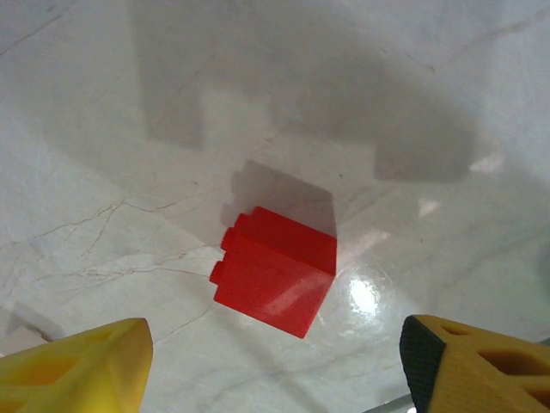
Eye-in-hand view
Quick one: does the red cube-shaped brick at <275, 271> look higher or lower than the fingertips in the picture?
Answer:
higher
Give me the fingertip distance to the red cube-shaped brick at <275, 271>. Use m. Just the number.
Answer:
0.031
